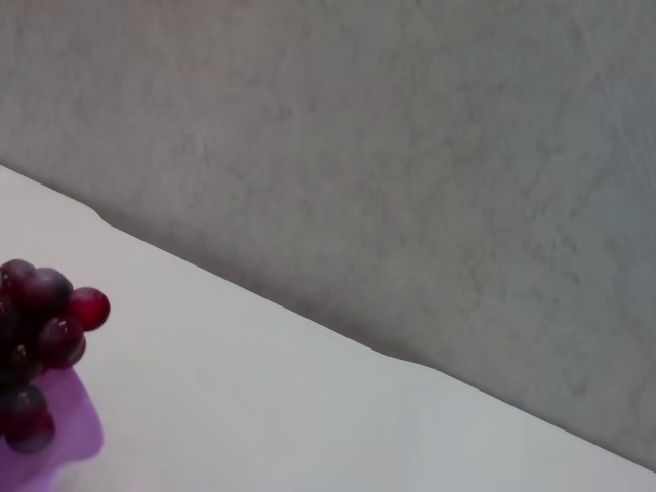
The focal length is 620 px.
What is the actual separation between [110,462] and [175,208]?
1.231 ft

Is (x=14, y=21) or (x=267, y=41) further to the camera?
(x=14, y=21)

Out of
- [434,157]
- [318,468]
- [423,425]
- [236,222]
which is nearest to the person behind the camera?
[318,468]

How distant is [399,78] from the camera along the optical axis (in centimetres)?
55.1

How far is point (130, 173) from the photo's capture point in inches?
26.17

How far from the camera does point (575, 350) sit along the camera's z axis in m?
0.54

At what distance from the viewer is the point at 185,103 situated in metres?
0.63

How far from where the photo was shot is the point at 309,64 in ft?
1.89

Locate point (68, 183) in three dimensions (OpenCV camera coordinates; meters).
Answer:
(-0.297, -0.071, 0.697)

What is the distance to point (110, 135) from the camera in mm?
666

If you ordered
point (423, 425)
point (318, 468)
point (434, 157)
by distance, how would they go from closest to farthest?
point (318, 468)
point (423, 425)
point (434, 157)

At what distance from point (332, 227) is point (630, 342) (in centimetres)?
27.7

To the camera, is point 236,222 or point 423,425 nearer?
point 423,425

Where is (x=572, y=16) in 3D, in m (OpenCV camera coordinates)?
(0.189, -0.184, 0.499)

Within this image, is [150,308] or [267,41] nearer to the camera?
[150,308]

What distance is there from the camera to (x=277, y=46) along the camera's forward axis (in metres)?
0.58

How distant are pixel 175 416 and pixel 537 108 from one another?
14.52 inches

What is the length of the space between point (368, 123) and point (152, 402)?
0.31m

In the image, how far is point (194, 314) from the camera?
0.52m

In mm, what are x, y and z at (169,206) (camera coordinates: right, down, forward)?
(-174, -43, 655)

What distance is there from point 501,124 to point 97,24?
1.392 feet

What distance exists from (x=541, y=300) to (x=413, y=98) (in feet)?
0.68

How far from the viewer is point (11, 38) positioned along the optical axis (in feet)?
2.26
